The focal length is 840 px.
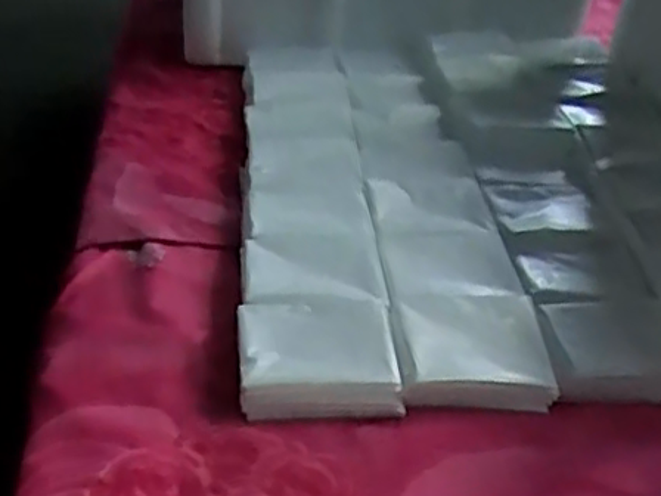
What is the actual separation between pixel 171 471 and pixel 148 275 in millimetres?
169

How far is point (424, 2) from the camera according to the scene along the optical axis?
807mm

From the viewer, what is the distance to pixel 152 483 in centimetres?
41.3

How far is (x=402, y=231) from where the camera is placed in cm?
58.2

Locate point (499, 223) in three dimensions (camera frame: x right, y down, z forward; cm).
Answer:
(11.7, -1.7, 58.6)

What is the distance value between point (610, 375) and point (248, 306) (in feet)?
0.69

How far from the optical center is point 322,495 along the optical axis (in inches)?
16.58

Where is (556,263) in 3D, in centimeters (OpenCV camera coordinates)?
(14.8, 1.0, 55.8)

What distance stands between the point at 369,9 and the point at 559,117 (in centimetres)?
25.6

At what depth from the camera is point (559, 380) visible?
0.47m

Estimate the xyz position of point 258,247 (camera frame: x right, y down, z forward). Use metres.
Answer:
(-0.046, 0.000, 0.546)

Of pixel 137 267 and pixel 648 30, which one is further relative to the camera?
pixel 648 30

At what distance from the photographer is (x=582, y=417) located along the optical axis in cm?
47.5

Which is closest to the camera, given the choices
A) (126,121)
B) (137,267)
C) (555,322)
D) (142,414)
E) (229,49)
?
(142,414)

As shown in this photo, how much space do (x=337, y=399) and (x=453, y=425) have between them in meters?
0.07

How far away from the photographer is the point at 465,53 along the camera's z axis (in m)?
0.76

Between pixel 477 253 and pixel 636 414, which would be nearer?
pixel 636 414

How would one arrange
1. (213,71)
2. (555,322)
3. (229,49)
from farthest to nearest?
(229,49) → (213,71) → (555,322)

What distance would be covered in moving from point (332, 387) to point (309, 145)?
266mm

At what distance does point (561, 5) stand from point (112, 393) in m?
0.58

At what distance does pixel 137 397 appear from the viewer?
471 mm

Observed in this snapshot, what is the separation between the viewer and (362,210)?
589mm

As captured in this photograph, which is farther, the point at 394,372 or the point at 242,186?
the point at 242,186
